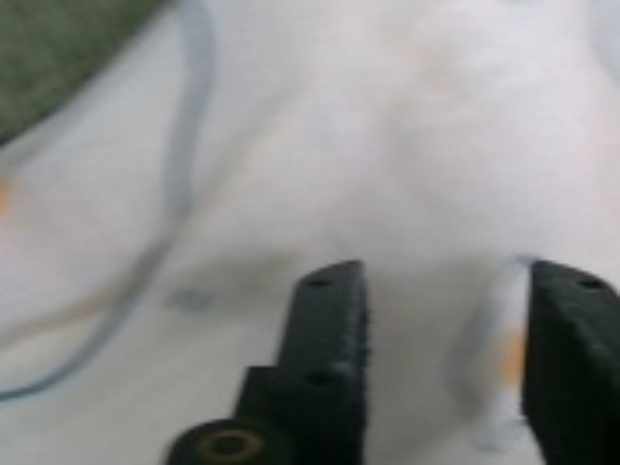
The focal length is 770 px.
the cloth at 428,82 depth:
120 millimeters
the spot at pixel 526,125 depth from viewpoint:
121 millimeters
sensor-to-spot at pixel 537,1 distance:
119 millimeters
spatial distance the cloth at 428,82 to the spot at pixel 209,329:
52 millimeters
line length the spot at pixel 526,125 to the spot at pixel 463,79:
13 millimeters
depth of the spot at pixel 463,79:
120 millimeters
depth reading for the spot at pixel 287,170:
120 millimeters
